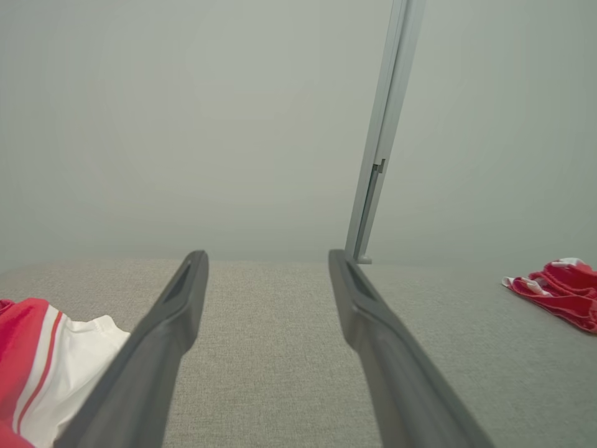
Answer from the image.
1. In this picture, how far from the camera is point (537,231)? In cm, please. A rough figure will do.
Roughly 92 cm.
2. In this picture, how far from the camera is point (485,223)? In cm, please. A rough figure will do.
Roughly 87 cm.
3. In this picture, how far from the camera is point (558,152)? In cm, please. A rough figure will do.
Roughly 83 cm.
